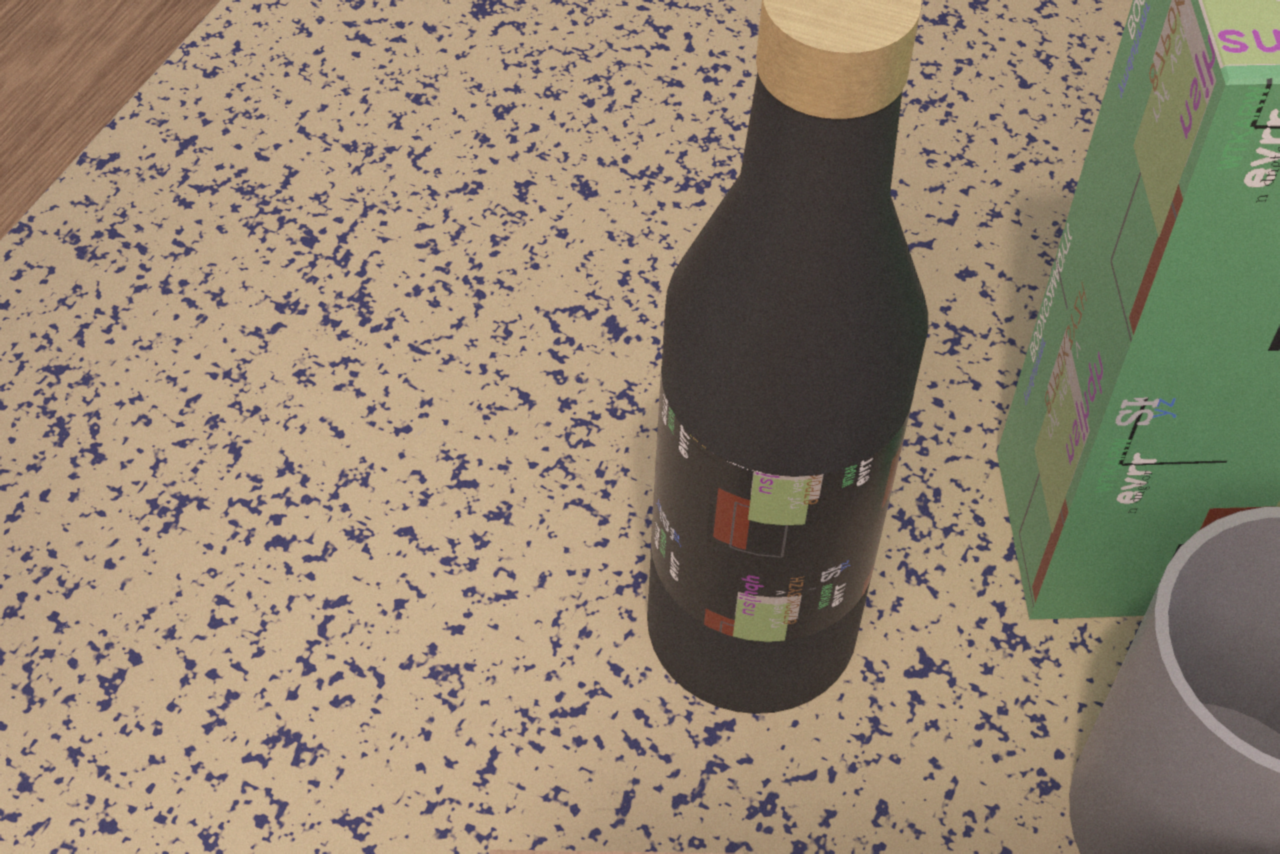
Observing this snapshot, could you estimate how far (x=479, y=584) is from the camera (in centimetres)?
56.3

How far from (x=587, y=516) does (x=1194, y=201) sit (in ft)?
0.72

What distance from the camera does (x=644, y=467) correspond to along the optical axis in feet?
1.93

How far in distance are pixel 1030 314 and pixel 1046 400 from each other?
0.10 metres

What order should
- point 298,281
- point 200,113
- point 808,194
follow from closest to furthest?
point 808,194 < point 298,281 < point 200,113

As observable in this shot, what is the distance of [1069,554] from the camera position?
1.746 ft

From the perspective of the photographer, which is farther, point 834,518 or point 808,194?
point 834,518

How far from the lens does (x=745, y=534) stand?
0.47 m

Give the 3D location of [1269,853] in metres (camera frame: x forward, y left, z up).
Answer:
(0.456, -0.146, -0.099)

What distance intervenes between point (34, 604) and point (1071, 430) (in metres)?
0.29

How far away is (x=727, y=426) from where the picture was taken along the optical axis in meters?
0.44

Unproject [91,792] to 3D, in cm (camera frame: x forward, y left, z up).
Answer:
(52.2, 14.6, -9.7)

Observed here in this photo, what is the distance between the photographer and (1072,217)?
0.50 meters

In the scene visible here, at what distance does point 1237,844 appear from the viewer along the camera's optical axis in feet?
1.50

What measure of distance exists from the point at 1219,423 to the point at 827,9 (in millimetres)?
177

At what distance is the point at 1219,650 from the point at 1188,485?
0.153 ft

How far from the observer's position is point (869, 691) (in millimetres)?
546

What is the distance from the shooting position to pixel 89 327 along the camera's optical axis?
614mm

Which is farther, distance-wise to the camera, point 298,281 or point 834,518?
point 298,281

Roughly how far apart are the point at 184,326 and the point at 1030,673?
279mm

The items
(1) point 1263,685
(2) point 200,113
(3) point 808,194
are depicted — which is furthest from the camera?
(2) point 200,113

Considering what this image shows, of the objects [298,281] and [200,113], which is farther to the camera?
[200,113]

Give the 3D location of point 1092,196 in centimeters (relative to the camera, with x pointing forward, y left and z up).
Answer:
(48.5, -11.2, 5.7)
